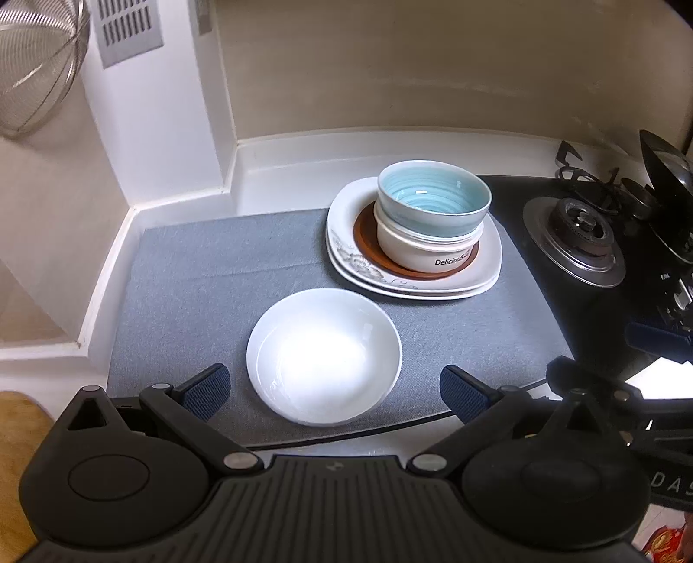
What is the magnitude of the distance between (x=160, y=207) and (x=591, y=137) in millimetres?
923

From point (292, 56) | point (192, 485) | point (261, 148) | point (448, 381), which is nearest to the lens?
point (192, 485)

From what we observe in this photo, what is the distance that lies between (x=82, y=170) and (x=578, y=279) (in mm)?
640

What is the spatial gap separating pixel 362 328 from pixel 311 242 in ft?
0.510

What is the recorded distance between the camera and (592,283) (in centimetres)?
34.7

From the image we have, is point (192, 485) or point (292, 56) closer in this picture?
point (192, 485)

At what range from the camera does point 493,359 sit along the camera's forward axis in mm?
288

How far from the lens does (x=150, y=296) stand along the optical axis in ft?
1.086

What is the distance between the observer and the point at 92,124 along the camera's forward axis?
0.267 metres

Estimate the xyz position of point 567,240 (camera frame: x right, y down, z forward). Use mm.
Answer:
(333, -69, 379)

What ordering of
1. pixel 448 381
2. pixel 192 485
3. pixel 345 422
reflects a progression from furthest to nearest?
pixel 345 422 > pixel 448 381 > pixel 192 485

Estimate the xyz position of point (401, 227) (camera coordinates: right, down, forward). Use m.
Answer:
(0.061, -0.058, 0.306)

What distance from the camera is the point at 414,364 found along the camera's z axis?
0.287m

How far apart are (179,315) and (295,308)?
14.1cm

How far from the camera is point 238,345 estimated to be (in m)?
0.299

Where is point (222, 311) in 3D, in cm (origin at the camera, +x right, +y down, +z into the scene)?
(-12.1, 2.5, 32.4)

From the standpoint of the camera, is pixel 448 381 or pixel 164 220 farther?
pixel 164 220

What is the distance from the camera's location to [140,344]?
0.963 ft

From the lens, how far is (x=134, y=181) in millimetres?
362

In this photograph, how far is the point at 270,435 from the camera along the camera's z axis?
244 mm

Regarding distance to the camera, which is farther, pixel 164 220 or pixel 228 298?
pixel 164 220

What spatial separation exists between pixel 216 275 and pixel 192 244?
0.238ft

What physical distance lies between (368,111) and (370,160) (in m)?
0.091
